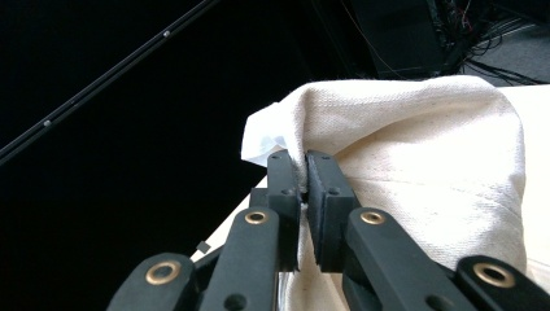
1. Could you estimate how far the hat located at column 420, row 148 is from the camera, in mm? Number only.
143
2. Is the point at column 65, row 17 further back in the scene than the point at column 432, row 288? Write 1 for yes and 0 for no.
1
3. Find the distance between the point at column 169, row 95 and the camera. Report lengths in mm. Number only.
1168
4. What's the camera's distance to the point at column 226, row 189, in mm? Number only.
1372
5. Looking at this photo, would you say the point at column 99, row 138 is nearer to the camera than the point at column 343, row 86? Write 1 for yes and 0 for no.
0
